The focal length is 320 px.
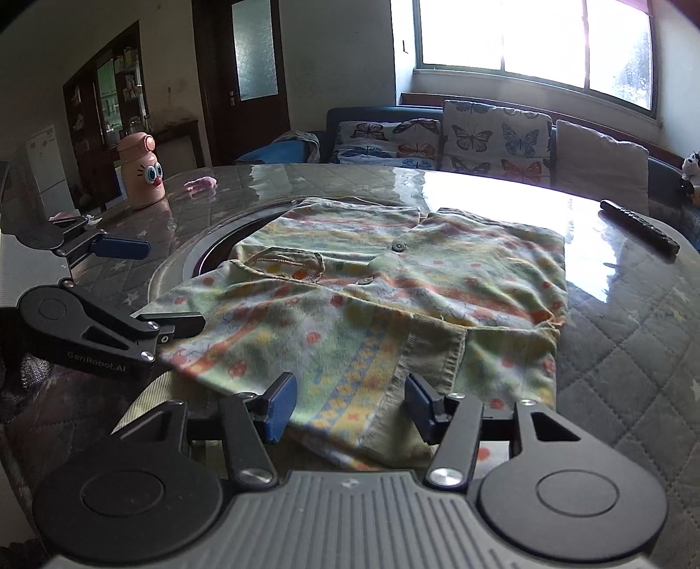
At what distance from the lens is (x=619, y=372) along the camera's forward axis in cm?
16.3

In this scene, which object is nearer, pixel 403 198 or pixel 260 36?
pixel 403 198

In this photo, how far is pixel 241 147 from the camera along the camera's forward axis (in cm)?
251.3

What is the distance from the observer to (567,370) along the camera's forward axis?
0.174m

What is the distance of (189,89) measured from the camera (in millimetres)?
2090

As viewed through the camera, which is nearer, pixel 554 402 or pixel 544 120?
pixel 554 402

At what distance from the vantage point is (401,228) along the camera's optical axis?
34.9cm

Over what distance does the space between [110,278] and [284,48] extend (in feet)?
7.236

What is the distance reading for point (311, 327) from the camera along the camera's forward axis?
193mm

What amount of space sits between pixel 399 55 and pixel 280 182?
1799 millimetres

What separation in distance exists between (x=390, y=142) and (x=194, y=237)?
154.9cm

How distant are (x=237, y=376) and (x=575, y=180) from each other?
5.927 feet

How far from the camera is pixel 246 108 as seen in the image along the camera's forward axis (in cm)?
230.9

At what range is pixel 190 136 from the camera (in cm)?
235.6

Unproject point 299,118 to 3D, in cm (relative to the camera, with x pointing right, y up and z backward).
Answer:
(-34.7, 127.5, -197.9)

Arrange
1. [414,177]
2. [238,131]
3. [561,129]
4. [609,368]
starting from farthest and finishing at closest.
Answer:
[238,131] > [561,129] > [414,177] > [609,368]

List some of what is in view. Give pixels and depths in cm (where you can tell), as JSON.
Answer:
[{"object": "glossy quilted tabletop", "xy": [621, 333], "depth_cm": 19.2}, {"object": "pink cartoon-faced bottle", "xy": [142, 169], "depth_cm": 48.8}, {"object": "dark remote control", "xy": [639, 228]}]

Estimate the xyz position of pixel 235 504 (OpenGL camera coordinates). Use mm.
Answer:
(-20, -35, -46)
